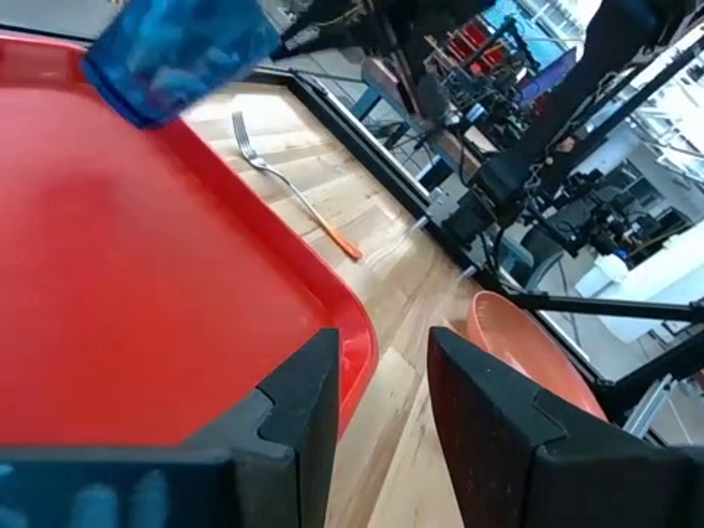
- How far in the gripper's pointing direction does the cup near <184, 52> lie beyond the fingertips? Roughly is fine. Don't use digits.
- Twenty-three centimetres.
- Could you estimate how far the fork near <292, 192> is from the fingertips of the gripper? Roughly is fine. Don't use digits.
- Forty-three centimetres.
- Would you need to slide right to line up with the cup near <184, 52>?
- No.
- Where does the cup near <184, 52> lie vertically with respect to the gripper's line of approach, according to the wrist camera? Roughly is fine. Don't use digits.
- Up: eight centimetres.
